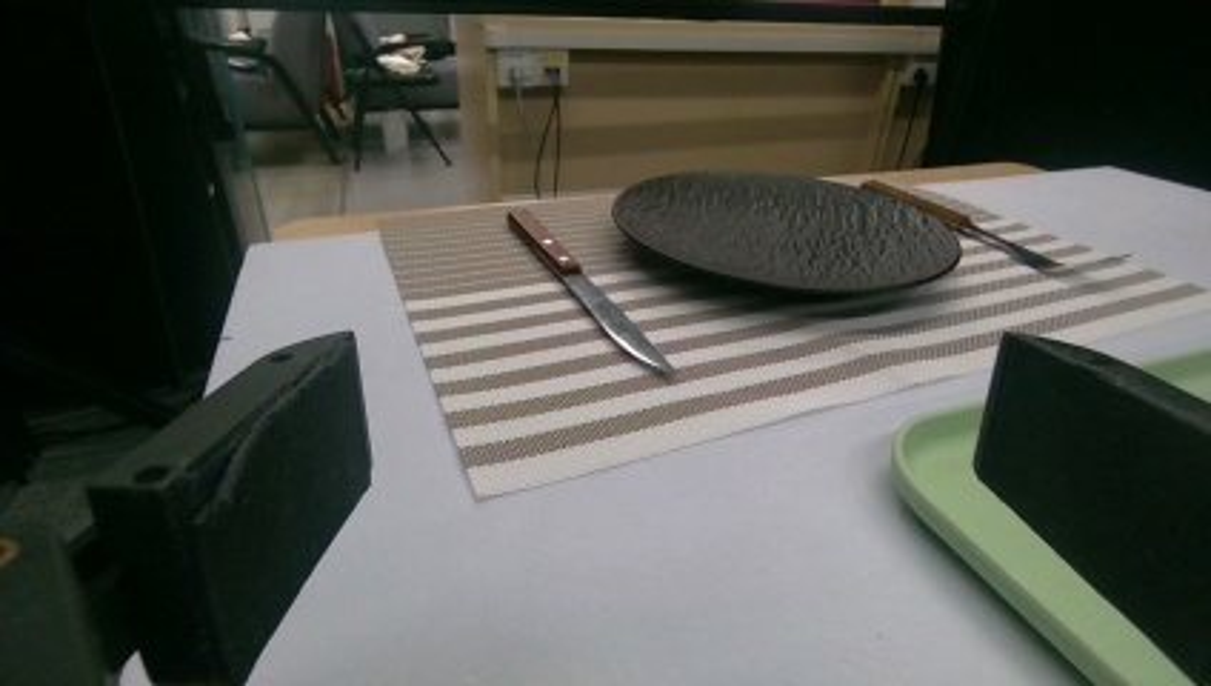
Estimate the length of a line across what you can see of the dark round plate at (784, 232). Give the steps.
Actual size: about 20.3 cm
Opposite edges: (617, 196), (952, 267)
Size in the image = sqrt((952 - 617)^2 + (267 - 196)^2) = 342 px
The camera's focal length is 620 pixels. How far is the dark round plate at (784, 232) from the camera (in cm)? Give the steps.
Depth = focal length * actual size / size in the image = 620 * 20.3 / 342 = 36.8 cm
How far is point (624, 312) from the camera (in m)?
0.307
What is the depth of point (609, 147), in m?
1.652
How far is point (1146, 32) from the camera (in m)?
1.091
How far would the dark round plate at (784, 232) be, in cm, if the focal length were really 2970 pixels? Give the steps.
Depth = focal length * actual size / size in the image = 2970 * 20.3 / 342 = 176.3 cm
